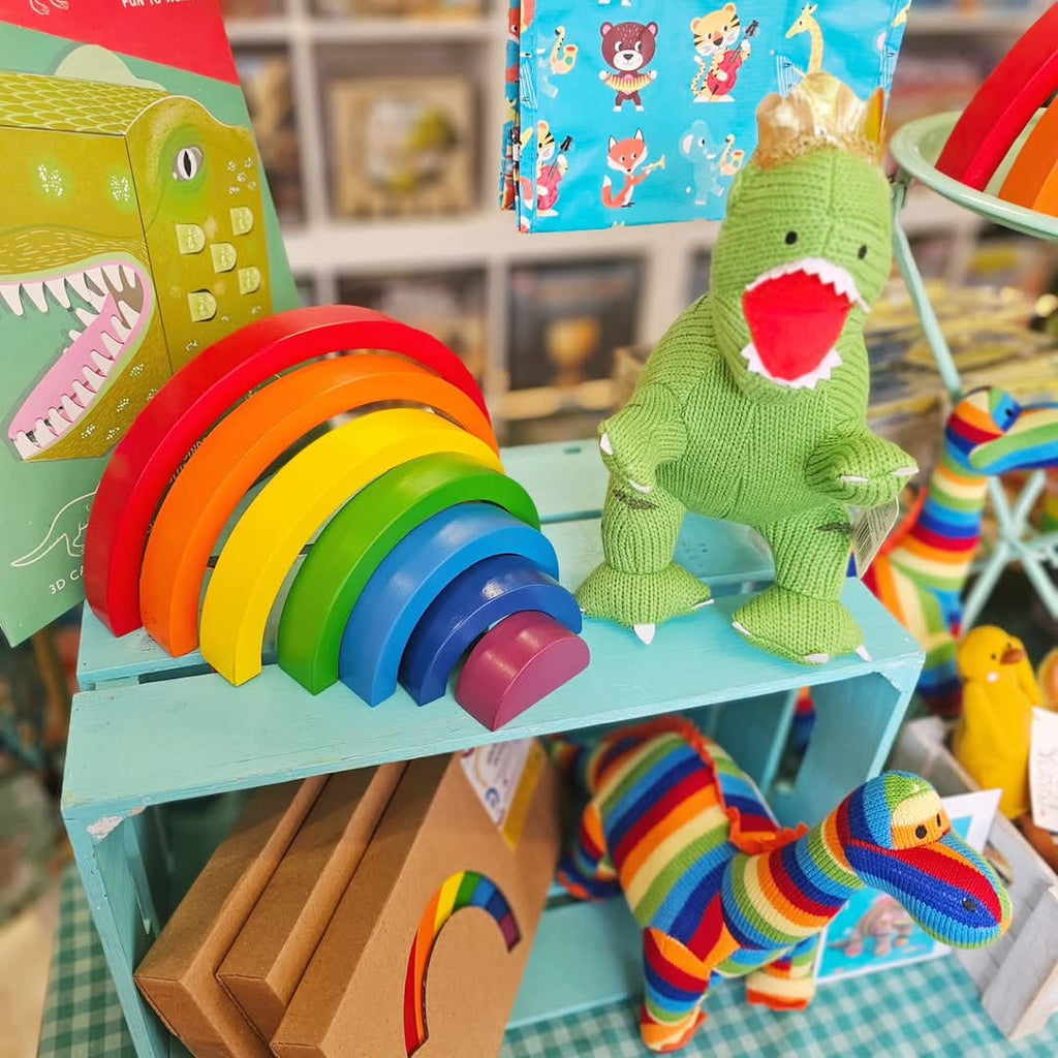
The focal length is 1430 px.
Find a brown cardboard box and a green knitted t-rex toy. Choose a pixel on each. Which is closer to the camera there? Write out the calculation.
Brown cardboard box: pixel (305, 895), depth ≈ 84.6 cm
Green knitted t-rex toy: pixel (764, 391), depth ≈ 75.9 cm
Compare the depths: 75.9 < 84.6
Answer: green knitted t-rex toy
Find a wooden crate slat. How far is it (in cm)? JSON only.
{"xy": [355, 735], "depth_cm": 79.0}
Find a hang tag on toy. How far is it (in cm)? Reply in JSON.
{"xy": [872, 533], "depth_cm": 83.6}
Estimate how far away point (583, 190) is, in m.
0.901
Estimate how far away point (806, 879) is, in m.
0.869
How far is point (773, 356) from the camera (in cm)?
73.9
